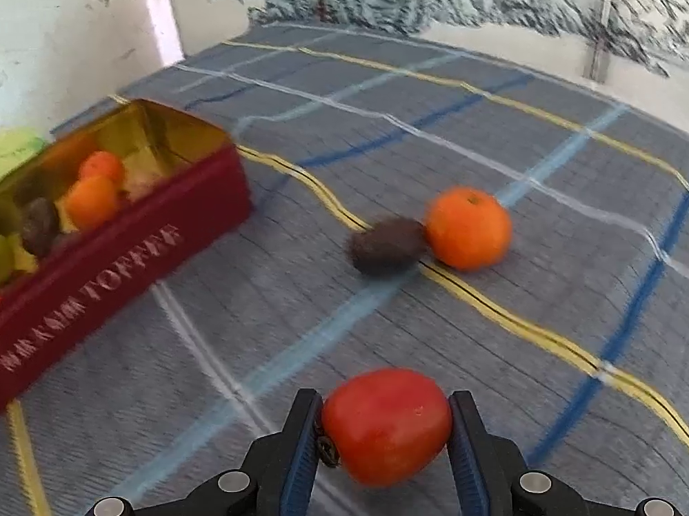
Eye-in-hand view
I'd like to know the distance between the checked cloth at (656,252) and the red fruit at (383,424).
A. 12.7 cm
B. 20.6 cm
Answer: B.
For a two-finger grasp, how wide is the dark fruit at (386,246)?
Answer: 2.6 cm.
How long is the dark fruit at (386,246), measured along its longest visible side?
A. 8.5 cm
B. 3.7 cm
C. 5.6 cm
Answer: B.
